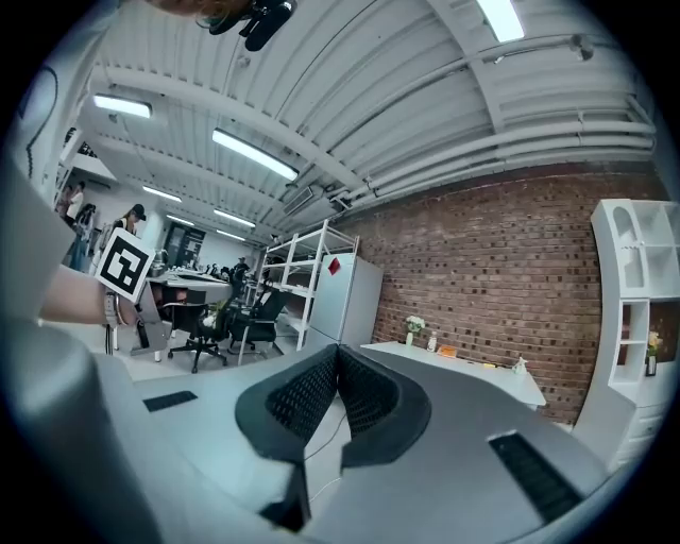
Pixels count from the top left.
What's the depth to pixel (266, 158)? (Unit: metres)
Its depth is about 1.634 metres.
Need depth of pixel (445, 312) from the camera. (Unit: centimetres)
128.3 centimetres, roughly.
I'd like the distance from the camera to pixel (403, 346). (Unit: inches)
Depth: 51.3 inches.
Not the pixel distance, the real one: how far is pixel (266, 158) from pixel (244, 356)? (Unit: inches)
I'd say 99.5 inches.
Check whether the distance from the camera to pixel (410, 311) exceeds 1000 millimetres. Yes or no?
yes
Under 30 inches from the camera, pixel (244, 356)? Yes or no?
no
